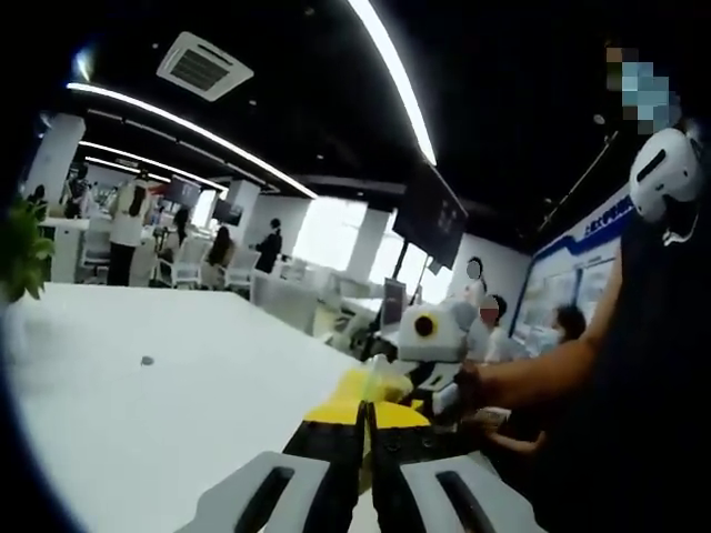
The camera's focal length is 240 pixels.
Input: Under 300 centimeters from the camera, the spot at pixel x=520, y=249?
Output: No.
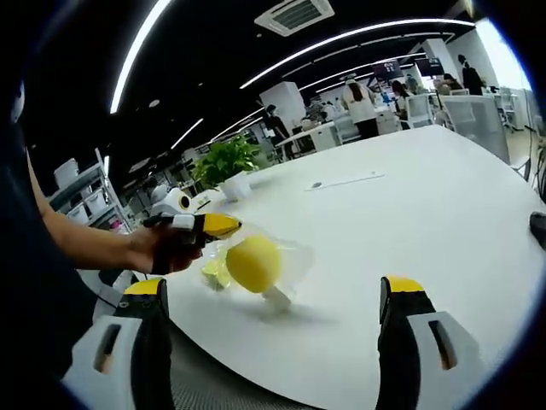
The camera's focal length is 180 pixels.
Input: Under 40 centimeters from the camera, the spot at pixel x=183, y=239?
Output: Yes.
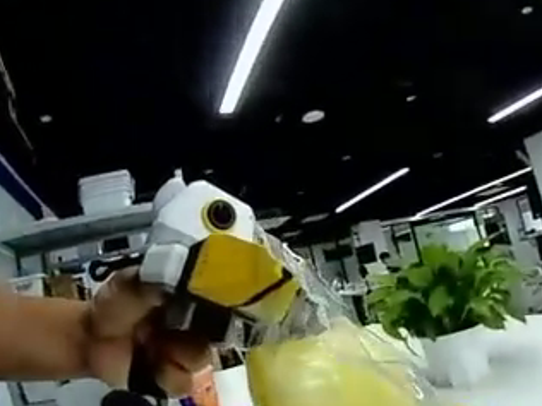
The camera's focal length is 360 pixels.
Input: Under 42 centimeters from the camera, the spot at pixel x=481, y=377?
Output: No.
